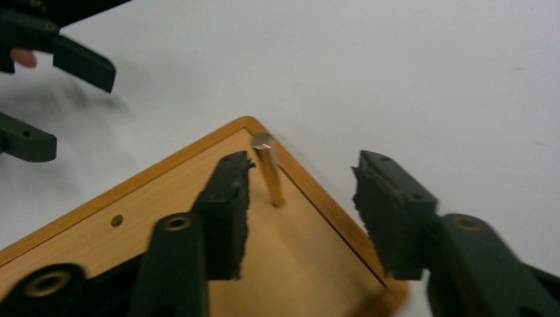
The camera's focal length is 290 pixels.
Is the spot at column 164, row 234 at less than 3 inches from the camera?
yes
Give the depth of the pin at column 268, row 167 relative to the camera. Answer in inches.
3.5 inches
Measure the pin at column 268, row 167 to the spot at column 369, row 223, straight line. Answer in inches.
1.4 inches
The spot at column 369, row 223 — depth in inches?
3.5 inches
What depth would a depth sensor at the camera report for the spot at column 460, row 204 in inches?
5.5 inches
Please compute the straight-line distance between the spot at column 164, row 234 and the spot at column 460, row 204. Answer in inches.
5.5 inches
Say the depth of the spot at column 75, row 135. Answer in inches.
8.0 inches
